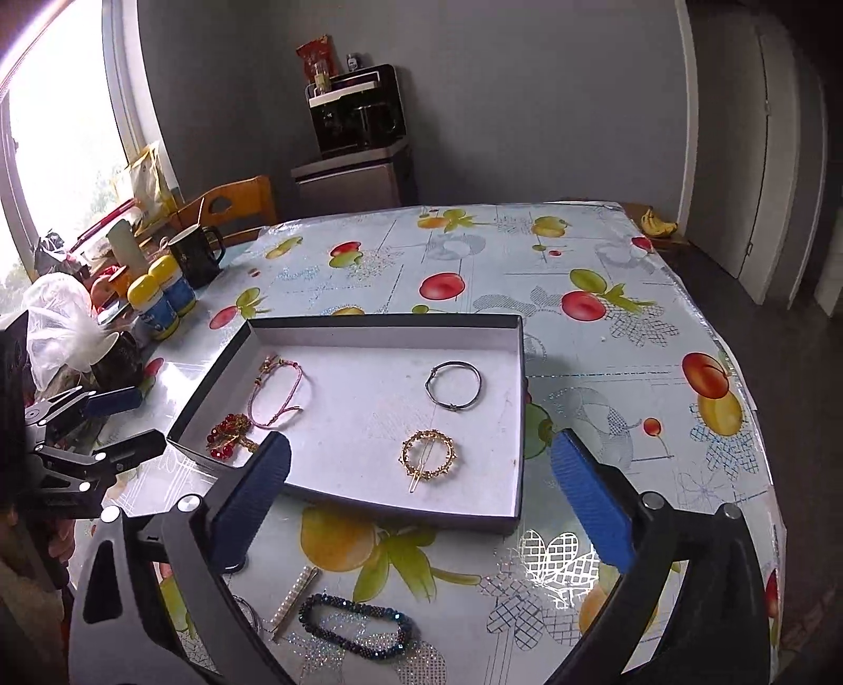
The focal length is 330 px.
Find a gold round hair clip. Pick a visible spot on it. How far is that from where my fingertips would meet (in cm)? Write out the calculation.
Where the fingertips would meet: at (420, 435), depth ≈ 12.9 cm
Gold round hair clip: at (417, 472), depth ≈ 21.1 cm
Forward = object depth - fingertip depth = 21.1 - 12.9 = 8.2 cm
Right of the fingertips ≈ -0.2 cm
Down from the fingertips ≈ 5.0 cm
Total distance = sqrt(forward^2 + right^2 + down^2) = sqrt(8.2^2 + (-0.2)^2 + 5.0^2) = 9.6 cm
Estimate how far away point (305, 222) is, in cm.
64.6
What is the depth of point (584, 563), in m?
0.146
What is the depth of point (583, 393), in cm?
23.9
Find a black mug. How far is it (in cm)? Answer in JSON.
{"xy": [191, 251], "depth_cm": 49.7}
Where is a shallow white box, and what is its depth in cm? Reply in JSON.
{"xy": [361, 395], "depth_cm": 27.5}
